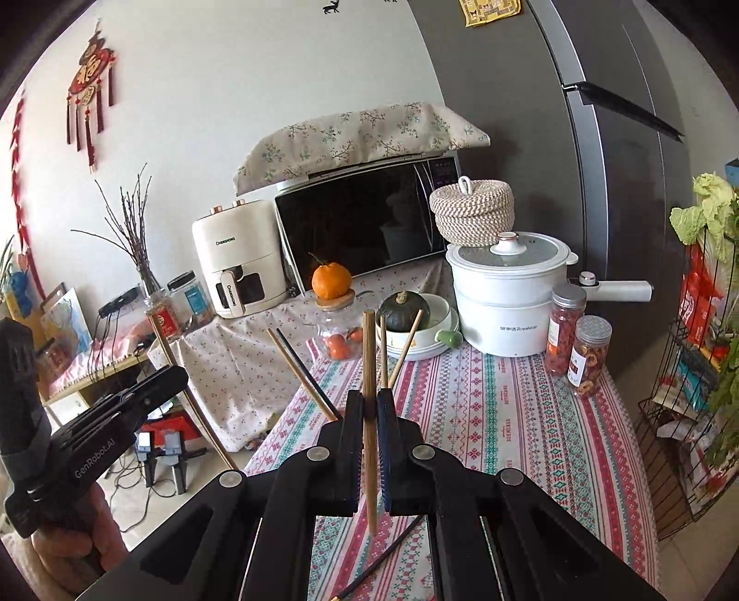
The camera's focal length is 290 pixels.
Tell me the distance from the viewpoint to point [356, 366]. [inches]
22.7 inches.

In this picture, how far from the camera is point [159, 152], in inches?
26.1 inches.

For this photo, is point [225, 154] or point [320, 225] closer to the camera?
Point [320, 225].

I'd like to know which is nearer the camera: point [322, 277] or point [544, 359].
Point [544, 359].

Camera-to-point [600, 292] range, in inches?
15.9 inches.

